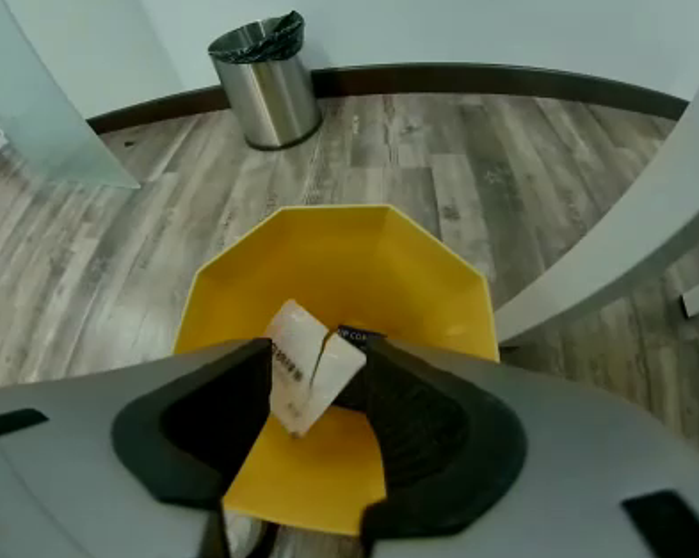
Quick check: how far is pixel (292, 290) from the yellow trash can located at (367, 262)? Answer: 8 cm.
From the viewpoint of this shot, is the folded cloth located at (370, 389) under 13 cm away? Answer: I don't see any folded cloth in this image.
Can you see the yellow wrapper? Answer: No.
